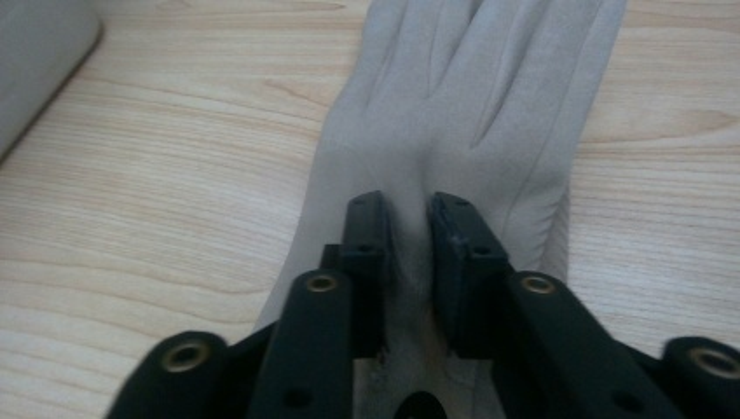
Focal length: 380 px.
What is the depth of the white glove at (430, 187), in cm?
12.7
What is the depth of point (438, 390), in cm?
8.8
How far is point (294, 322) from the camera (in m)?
0.061
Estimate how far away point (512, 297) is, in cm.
6.8
